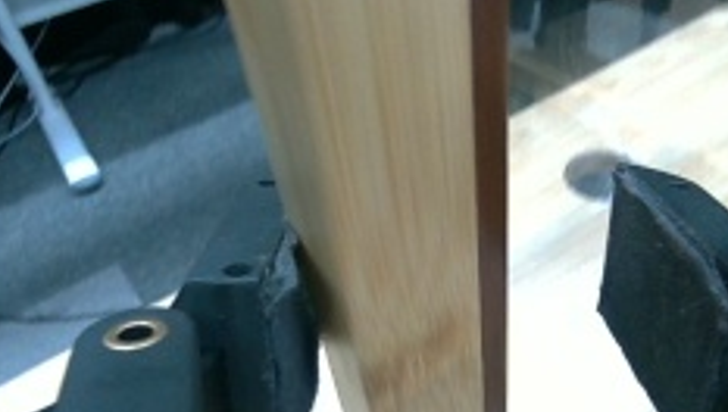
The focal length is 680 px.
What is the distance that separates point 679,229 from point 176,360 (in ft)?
0.20

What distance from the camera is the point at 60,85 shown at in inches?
77.88

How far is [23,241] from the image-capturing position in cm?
149.1

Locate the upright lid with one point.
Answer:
(385, 176)

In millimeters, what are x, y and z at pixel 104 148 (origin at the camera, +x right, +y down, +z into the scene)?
(-630, -140, 1727)

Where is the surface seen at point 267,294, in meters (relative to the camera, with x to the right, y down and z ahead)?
(-0.011, 0.010, 0.079)

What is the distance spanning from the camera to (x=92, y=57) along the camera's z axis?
6.731ft

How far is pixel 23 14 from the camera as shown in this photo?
1.70 metres

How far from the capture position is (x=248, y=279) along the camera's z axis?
7.8cm

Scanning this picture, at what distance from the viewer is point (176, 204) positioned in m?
1.53

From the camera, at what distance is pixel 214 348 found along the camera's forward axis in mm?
80

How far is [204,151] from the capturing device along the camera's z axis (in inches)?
65.80
